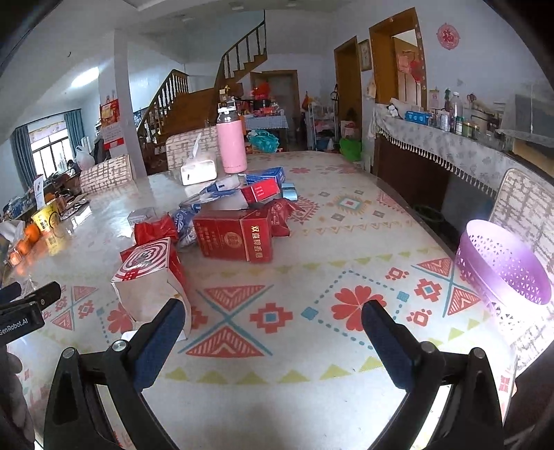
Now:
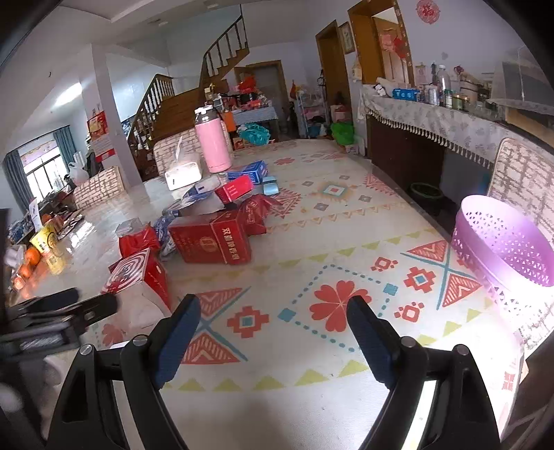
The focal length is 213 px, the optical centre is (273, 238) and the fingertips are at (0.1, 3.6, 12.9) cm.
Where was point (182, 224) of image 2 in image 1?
[209, 217]
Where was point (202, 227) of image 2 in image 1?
[230, 222]
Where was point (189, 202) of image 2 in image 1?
[212, 197]
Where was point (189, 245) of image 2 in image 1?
[212, 239]
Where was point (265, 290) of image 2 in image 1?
[288, 289]
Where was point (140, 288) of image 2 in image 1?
[164, 275]
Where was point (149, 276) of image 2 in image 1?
[172, 265]
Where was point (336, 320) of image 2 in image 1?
[356, 320]
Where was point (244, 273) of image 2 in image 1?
[267, 271]
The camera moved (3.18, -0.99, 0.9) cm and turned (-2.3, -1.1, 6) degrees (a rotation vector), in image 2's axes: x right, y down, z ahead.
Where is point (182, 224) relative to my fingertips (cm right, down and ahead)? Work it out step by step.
Same point in image 1: (209, 217)
Lens distortion: too large to triangulate
Depth by eye ~ 22.6 cm
Right of the camera ~ -10.4 cm
Down from the camera ~ -1.7 cm
Offset = (right, down, depth) - fingertips = (-10.4, -1.7, 22.6) - (0.1, 3.6, 12.9) = (-10.5, -5.3, 9.7) cm
Between the fingers? no
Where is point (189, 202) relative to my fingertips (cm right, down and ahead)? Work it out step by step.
Same point in image 1: (212, 197)
Lens distortion: too large to triangulate
Depth by eye ~ 29.4 cm
Right of the camera ~ -12.4 cm
Down from the camera ~ -5.4 cm
Offset = (right, down, depth) - fingertips = (-12.4, -5.4, 29.4) - (0.1, 3.6, 12.9) = (-12.5, -9.0, 16.5) cm
Between the fingers? no
